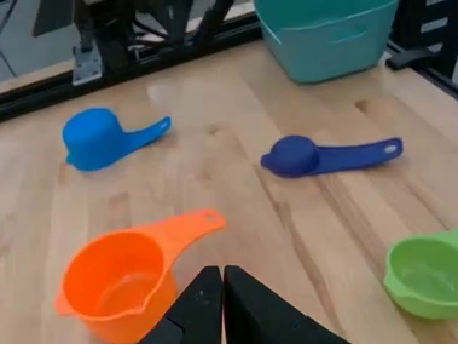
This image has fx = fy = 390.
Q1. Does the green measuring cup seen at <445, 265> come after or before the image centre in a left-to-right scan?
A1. After

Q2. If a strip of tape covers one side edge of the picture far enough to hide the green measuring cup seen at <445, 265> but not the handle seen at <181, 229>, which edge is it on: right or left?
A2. Right

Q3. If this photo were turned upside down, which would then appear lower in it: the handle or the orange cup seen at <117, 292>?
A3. The handle

